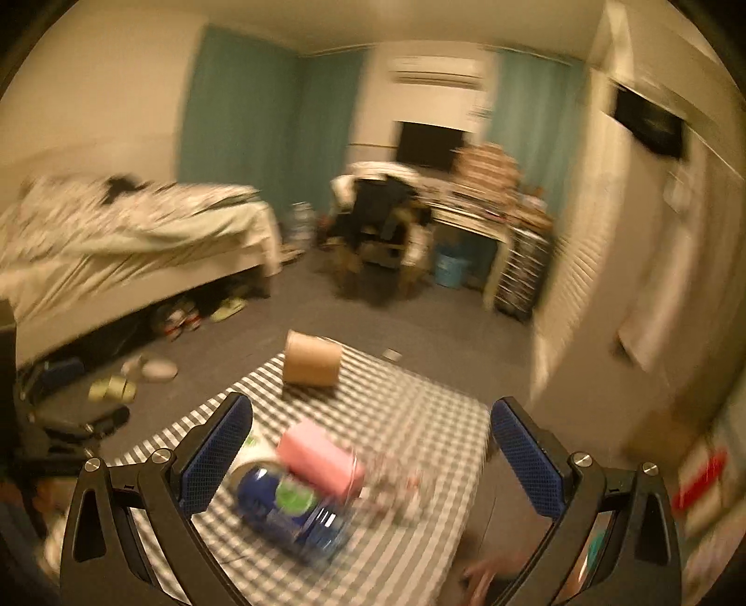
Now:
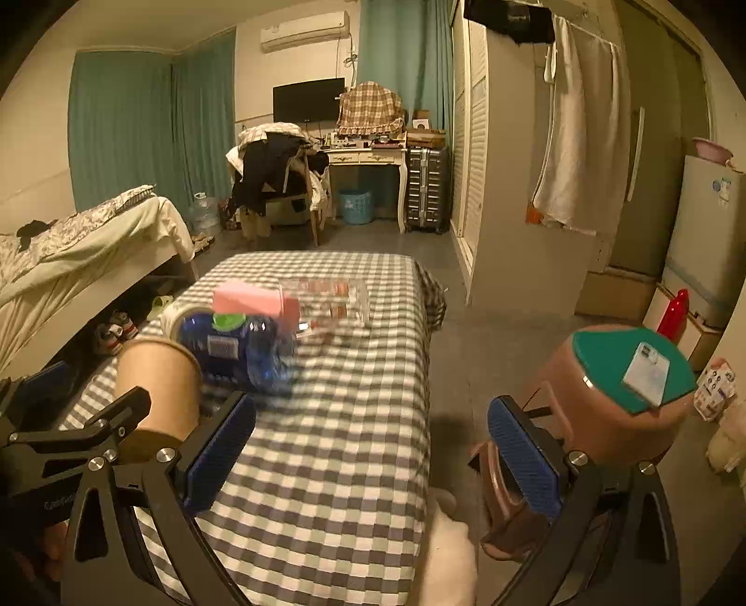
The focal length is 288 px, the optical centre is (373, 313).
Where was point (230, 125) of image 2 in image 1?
[345, 145]
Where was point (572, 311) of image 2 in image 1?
[621, 448]
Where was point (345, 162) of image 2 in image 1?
[449, 222]
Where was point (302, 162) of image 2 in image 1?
[407, 213]
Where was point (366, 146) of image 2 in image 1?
[474, 211]
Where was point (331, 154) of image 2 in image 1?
[437, 210]
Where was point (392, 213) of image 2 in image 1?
[481, 284]
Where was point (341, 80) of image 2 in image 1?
[465, 133]
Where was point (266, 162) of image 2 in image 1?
[373, 204]
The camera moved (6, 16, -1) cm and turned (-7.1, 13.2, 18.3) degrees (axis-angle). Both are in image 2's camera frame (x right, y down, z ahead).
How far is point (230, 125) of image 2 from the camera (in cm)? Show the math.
Same point in image 1: (345, 145)
Lens distortion: too large to triangulate
Depth by eye ≈ 238.1 cm
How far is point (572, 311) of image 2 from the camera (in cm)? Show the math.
Same point in image 1: (621, 448)
Lens distortion: too large to triangulate
Depth by eye ≈ 123.9 cm
